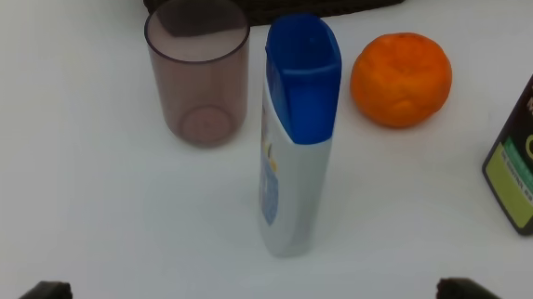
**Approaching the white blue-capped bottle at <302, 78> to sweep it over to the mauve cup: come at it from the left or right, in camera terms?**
right

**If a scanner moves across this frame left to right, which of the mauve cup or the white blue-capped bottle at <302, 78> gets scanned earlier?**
the mauve cup

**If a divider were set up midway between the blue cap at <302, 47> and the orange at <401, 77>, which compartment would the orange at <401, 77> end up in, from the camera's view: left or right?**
right

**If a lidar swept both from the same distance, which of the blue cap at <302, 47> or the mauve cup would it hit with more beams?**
the mauve cup

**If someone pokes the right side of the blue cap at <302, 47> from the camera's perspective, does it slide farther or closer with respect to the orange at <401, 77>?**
farther

